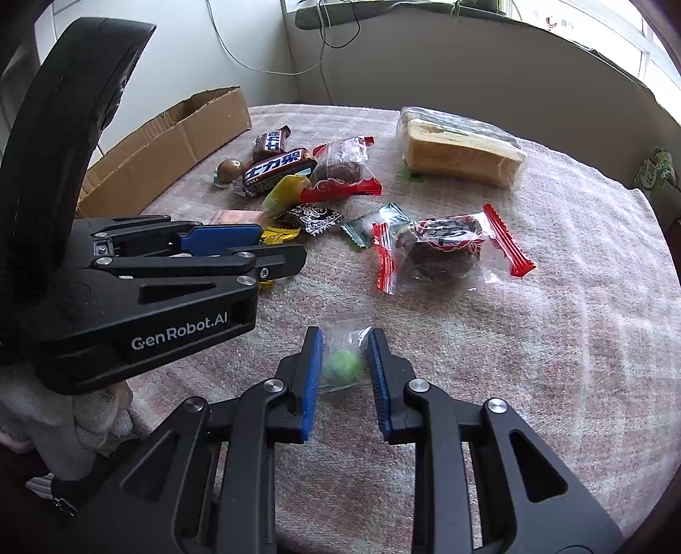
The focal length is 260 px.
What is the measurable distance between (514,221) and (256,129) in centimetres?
31.9

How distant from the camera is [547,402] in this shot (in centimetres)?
9.0

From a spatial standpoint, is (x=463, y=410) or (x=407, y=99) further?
(x=407, y=99)

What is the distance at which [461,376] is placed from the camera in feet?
0.358

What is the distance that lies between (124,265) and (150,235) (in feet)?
0.176

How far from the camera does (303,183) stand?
174 millimetres

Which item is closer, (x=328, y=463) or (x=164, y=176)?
(x=328, y=463)

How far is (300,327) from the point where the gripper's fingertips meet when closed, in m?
0.024

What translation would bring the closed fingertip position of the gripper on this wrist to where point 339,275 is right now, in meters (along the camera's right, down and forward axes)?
(-0.003, -0.033, 0.022)

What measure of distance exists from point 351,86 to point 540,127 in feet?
1.783

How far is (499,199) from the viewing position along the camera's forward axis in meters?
0.181

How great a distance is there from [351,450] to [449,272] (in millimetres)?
99

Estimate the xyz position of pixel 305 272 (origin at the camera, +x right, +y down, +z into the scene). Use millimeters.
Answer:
(-21, 2, 155)

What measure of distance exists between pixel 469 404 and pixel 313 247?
0.127 m

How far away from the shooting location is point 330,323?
0.134 meters

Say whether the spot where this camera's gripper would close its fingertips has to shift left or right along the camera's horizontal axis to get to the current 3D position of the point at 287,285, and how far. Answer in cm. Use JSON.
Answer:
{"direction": "left", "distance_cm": 3.3}

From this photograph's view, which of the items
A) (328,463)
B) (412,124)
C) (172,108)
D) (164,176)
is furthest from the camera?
(172,108)

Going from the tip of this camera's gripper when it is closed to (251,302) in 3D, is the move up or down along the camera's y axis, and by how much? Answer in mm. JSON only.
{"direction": "up", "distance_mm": 26}

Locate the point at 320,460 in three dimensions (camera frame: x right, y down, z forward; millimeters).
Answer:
(-10, 85, 94)

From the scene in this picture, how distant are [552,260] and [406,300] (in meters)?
0.116

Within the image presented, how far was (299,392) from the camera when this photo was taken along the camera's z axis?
0.074 metres

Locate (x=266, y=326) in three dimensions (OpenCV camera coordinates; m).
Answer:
(-0.041, 0.031, 0.137)

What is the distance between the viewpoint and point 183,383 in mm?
118

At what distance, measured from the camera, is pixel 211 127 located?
0.836 ft

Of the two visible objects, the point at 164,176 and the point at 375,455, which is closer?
the point at 375,455

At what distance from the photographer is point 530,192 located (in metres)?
0.183

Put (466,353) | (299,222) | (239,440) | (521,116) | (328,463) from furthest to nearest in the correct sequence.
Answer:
(521,116) > (299,222) > (466,353) > (328,463) > (239,440)
